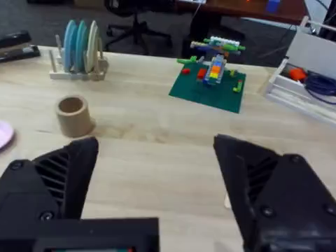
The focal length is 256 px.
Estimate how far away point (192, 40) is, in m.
1.517
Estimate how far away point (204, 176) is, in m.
0.439
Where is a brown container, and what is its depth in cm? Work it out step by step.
Pixel: (73, 115)
Opposite edges: (58, 121), (88, 111)
Size in pixels = √((88 - 58)² + (121 - 111)²) = 32 px
Actual size ≈ 5.5 cm
Depth = focal length · actual size / size in pixels = 256 · 5.5 / 32 = 44.0 cm
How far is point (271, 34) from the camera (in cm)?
277.7
